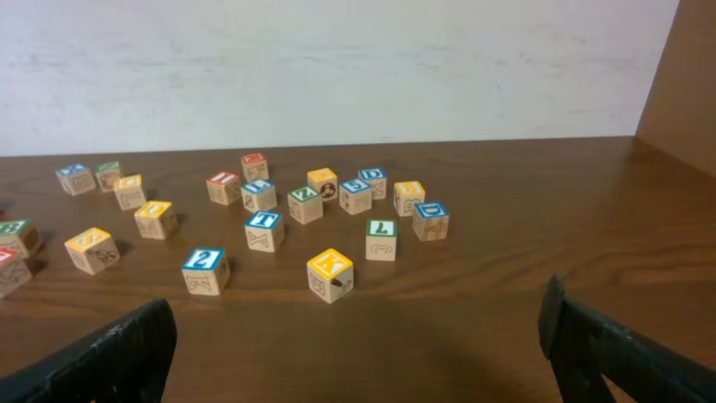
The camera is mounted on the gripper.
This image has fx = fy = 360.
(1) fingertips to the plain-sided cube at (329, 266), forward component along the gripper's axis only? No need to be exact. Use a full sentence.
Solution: The gripper's remaining advance to be level with the plain-sided cube at (329, 266) is 7 in.
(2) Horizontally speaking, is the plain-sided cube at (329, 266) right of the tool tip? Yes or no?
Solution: no
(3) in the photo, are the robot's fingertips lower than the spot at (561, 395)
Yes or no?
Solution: No.
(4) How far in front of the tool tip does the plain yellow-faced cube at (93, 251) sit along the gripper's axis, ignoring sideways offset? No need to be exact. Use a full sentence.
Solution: Measured along the approach axis, the fingertips are short of the plain yellow-faced cube at (93, 251) by 9 in.
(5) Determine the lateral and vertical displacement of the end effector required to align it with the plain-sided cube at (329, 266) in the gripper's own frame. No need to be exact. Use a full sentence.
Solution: The sideways and vertical offset from the gripper's axis to the plain-sided cube at (329, 266) is 1 in to the left and 4 in down.
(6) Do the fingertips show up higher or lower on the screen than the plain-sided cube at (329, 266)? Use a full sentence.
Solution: The fingertips are lower in the shot.
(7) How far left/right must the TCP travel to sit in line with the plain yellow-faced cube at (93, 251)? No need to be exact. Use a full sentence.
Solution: Lining my fingers up with the plain yellow-faced cube at (93, 251) takes a sideways move of 10 in to the left.
